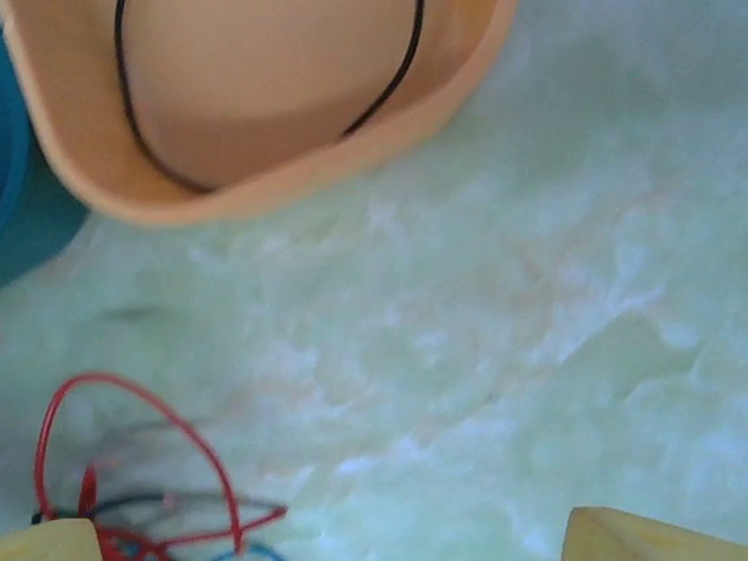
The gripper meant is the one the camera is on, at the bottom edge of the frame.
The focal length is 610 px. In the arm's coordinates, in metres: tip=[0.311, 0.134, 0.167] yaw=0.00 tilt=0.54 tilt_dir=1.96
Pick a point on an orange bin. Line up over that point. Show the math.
Orange bin: pixel (286, 186)
Spot straight below the gripper: (415, 418)
Gap right in the image ≈ -0.031 m
Gap up in the image ≈ 0.079 m
Image right, in the arm's axes = (cos(yaw), sin(yaw)) = (cos(0.00), sin(0.00)) = (1.000, 0.000)
Image up, in the arm's axes = (-sin(yaw), cos(yaw)) = (0.000, 1.000)
Move = gap right · image right + gap up · image up = -0.031 · (1.000, 0.000) + 0.079 · (0.000, 1.000) = (-0.031, 0.079) m
New position = tip + move = (0.311, 0.134) + (-0.031, 0.079) = (0.280, 0.213) m
Distance to move = √((-0.031)² + 0.079²) = 0.085 m
Already lined up (within 0.02 m)? 0.085 ≥ 0.02, so no
